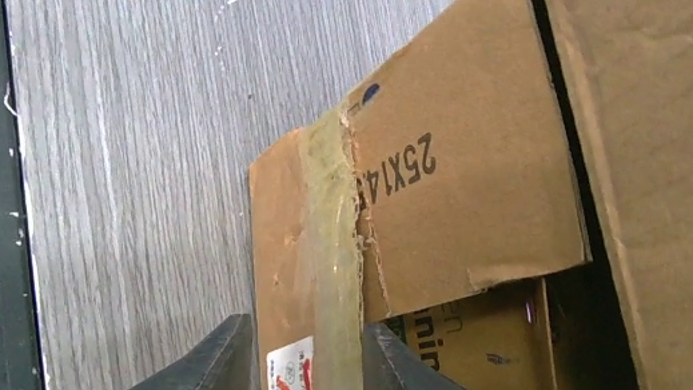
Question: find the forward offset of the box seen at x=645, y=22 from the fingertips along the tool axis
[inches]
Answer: Around 0.4 inches forward.

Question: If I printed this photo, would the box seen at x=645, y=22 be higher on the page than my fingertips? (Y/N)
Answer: Y.

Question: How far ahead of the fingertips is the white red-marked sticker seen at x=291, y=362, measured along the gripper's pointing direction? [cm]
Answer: 0.9 centimetres or so.

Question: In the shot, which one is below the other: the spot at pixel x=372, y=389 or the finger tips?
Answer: In the shot, the spot at pixel x=372, y=389 is below the finger tips.

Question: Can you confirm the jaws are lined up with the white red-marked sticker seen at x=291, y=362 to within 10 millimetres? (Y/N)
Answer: N

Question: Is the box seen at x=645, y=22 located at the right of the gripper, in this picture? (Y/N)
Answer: Y

